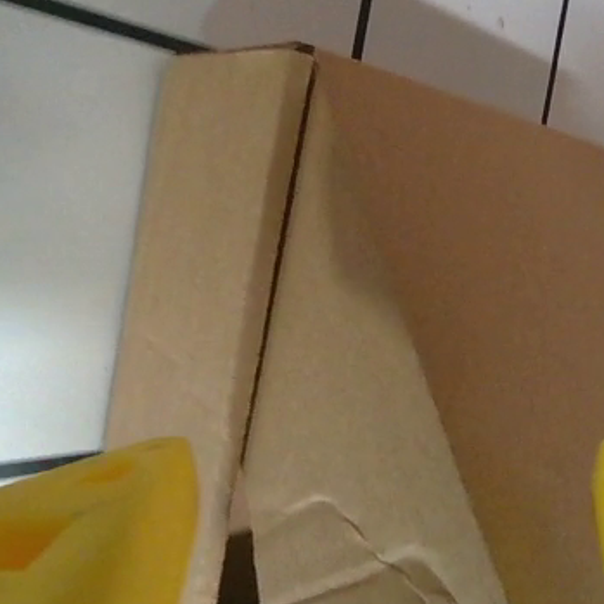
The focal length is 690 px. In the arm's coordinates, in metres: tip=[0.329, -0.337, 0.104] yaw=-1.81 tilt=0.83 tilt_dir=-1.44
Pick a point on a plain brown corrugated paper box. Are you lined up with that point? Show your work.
Plain brown corrugated paper box: pixel (462, 291)
Where the gripper would land if it went straight down: (101, 313)
Gap right in the image ≈ 0.037 m
Gap up in the image ≈ 0.013 m
Image right, in the arm's axes = (cos(yaw), sin(yaw)) = (cos(-1.81), sin(-1.81)) = (-0.237, -0.972)
Image up, in the arm's axes = (-sin(yaw), cos(yaw)) = (0.972, -0.237)
Move = gap right · image right + gap up · image up = 0.037 · (-0.237, -0.972) + 0.013 · (0.972, -0.237) = (0.004, -0.039) m
Target = tip + move = (0.329, -0.337) + (0.004, -0.039) = (0.333, -0.376) m
Distance to move = √(0.004² + (-0.039)²) = 0.039 m
Lined up (within 0.02 m)? 0.039 ≥ 0.02, so no
